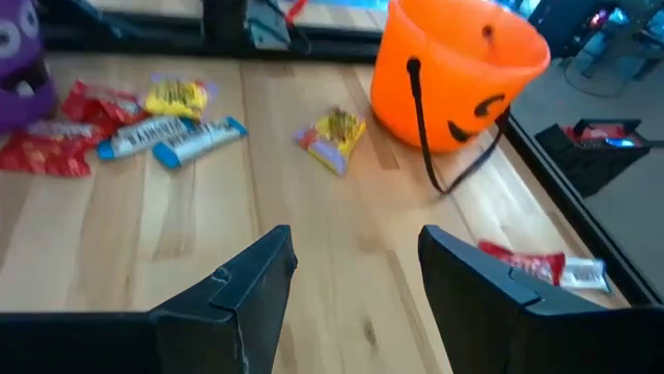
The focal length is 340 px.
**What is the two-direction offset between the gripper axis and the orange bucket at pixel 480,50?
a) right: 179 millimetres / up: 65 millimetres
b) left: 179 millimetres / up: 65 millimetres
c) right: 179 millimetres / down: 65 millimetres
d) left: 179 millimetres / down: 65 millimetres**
a) right: 179 millimetres / up: 65 millimetres

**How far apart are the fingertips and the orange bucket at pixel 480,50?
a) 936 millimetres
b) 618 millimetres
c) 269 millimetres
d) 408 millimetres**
d) 408 millimetres

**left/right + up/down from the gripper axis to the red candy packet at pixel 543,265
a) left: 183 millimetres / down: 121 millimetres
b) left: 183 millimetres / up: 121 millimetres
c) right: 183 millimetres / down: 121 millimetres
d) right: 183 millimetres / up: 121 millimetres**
c) right: 183 millimetres / down: 121 millimetres

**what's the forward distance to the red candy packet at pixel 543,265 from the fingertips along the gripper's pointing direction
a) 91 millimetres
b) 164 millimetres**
b) 164 millimetres

